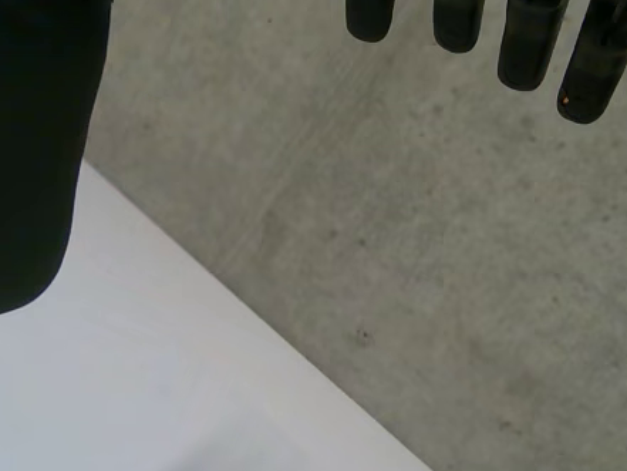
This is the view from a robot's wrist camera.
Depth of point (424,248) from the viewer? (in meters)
roughly 0.678 meters

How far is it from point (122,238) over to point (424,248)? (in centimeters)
roughly 37.1 centimeters

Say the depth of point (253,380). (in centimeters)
roughly 62.6 centimeters

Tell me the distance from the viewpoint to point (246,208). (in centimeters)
roughly 75.5 centimeters

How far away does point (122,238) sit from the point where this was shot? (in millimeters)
roughly 706 millimeters

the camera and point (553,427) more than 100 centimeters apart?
no

